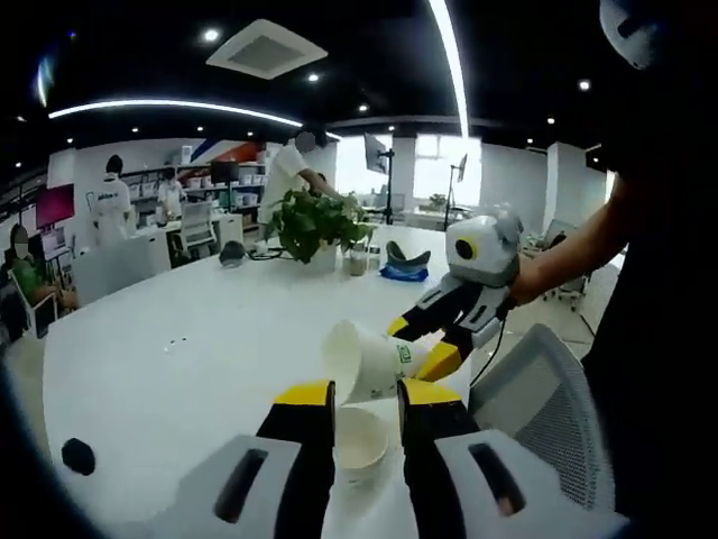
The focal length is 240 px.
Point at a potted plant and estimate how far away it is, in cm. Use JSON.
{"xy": [312, 225], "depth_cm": 76.6}
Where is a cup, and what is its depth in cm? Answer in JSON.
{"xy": [365, 362], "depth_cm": 16.2}
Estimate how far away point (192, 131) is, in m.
3.533
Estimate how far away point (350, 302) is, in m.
0.685
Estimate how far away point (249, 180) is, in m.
5.142
